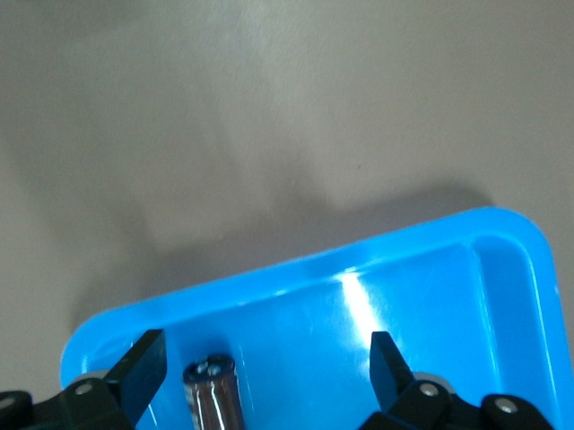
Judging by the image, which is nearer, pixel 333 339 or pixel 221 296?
pixel 221 296

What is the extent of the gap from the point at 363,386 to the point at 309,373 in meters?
0.04

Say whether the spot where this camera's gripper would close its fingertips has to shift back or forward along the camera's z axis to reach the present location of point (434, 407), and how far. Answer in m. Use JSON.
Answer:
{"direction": "back", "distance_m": 0.068}

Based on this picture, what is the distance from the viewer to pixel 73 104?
189 mm

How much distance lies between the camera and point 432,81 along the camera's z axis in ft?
0.65

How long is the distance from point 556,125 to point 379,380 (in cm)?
18.6

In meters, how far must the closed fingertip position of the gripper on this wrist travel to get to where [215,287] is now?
0.04

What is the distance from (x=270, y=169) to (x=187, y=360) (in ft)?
0.41

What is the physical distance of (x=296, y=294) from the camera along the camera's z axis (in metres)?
0.21

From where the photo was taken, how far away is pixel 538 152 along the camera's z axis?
207mm

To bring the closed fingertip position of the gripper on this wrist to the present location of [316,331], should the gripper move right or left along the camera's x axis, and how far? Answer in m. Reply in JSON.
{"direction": "right", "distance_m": 0.026}

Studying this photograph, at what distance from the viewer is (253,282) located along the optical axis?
17.3 centimetres

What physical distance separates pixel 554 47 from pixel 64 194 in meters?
0.29

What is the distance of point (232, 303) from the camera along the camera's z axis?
0.570 feet

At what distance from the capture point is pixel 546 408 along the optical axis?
19.8cm

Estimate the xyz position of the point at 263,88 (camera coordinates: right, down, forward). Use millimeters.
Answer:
(-15, -73, 194)

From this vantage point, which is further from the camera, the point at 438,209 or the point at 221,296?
the point at 438,209

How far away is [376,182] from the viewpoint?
203 mm

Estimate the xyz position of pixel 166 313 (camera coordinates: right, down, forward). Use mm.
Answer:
(-61, 47, 172)

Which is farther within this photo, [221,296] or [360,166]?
[360,166]

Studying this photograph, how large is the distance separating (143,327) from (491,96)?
9.07 inches

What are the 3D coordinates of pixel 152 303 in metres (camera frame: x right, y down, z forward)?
(-0.068, 0.042, 0.171)

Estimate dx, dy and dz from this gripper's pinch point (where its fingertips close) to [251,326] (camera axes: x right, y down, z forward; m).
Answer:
(-0.012, 0.002, 0.042)

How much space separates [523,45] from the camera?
20.0cm

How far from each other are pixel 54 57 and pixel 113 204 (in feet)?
0.28
